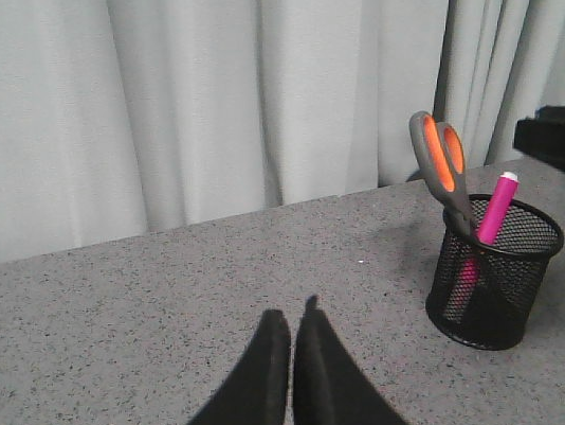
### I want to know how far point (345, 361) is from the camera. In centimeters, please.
8.9

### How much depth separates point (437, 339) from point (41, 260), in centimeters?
6.7

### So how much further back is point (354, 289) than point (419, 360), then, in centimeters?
6.9

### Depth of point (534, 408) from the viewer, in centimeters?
36.9

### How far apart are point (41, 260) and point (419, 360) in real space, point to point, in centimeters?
34.5

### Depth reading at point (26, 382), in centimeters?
37.4

